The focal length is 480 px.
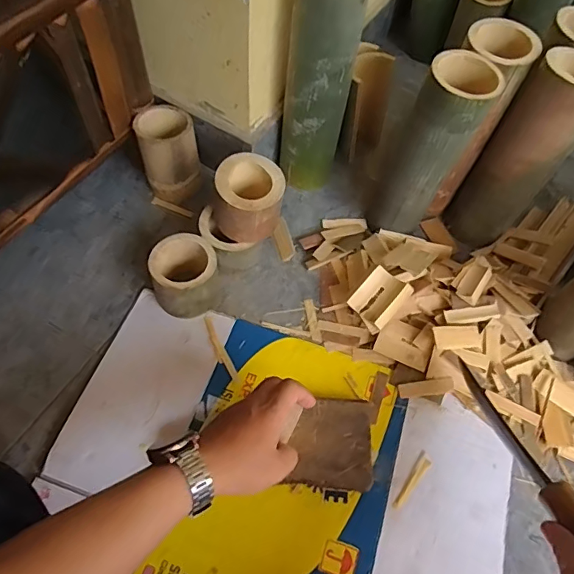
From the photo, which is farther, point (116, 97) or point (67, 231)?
point (67, 231)

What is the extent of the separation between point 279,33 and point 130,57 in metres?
0.206

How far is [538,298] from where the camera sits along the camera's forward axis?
686 millimetres

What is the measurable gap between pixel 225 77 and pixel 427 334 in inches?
17.99

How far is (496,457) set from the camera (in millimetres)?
601

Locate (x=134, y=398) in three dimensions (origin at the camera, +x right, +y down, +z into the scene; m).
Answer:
(-0.198, 0.145, 0.612)

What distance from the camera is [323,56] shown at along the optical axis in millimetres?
629

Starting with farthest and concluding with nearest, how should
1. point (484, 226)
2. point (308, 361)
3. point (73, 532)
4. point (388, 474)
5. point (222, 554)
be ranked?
point (484, 226) > point (308, 361) > point (388, 474) > point (222, 554) > point (73, 532)

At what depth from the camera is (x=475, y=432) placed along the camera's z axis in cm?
61.4

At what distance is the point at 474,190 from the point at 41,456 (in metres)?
0.703

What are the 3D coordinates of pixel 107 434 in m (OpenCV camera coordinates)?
(-0.224, 0.184, 0.585)

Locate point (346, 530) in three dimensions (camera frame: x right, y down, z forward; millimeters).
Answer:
(68, 285, 551)

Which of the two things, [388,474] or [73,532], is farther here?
[388,474]

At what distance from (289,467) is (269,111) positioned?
0.529 metres

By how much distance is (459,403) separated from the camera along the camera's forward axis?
636 mm

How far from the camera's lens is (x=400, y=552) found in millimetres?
538

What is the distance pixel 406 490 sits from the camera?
1.893ft

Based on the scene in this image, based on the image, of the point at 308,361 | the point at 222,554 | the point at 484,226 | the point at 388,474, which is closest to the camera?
the point at 222,554

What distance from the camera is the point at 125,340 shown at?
65.2 cm

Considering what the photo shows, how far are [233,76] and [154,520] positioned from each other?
1.857 ft

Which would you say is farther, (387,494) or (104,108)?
(104,108)

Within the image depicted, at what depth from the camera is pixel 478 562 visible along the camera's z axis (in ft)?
1.756

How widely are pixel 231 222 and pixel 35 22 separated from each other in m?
0.305
